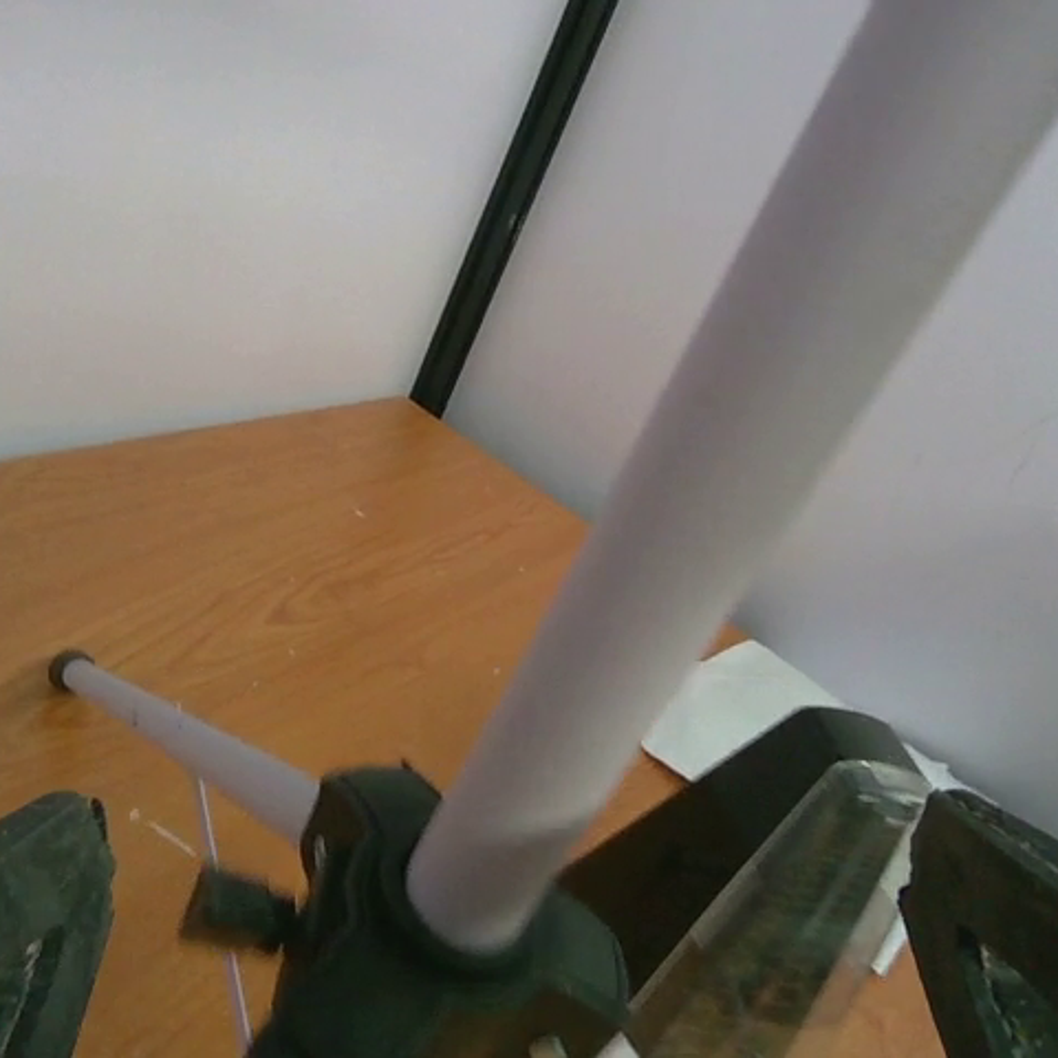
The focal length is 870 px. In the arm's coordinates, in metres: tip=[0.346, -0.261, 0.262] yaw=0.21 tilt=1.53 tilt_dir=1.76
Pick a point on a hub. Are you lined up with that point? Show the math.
Hub: pixel (380, 871)
Going straight down, the gripper lands at: (389, 1048)
Gap right in the picture: about -0.006 m
Gap up in the picture: about 0.022 m
Picture right, in the arm's axes = (cos(yaw), sin(yaw)) = (cos(0.21), sin(0.21)) = (0.978, 0.208)
Picture up, in the arm's axes = (-sin(yaw), cos(yaw)) = (-0.208, 0.978)
Move = gap right * picture right + gap up * picture up = -0.006 * (0.978, 0.208) + 0.022 * (-0.208, 0.978) = (-0.010, 0.020) m
New position = tip + move = (0.346, -0.261) + (-0.010, 0.020) = (0.336, -0.241) m
Distance to move = sqrt((-0.010)^2 + 0.020^2) = 0.022 m
Lined up (within 0.02 m)? 0.022 >= 0.02, so no
